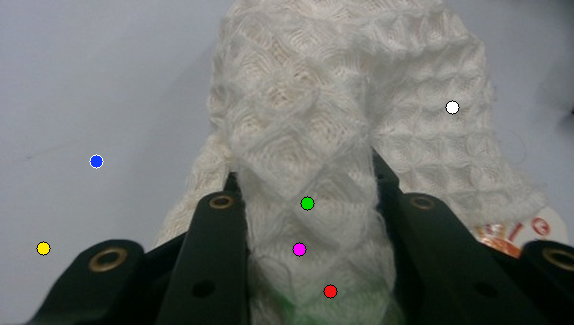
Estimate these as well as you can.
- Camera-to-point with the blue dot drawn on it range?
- Roughly 12.5 centimeters.
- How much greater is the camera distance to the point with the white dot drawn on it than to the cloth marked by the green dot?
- 4.4 centimeters, approximately.
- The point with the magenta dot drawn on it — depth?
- It's 6.5 centimeters away.
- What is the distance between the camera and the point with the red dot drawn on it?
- It's roughly 6.4 centimeters from the lens.
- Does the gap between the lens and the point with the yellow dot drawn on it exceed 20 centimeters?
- no
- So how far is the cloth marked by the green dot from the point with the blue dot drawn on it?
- Estimated: 10.4 centimeters.
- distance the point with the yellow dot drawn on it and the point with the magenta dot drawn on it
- Looks like 10.8 centimeters.
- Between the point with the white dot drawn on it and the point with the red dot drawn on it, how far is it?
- I get 8.5 centimeters.
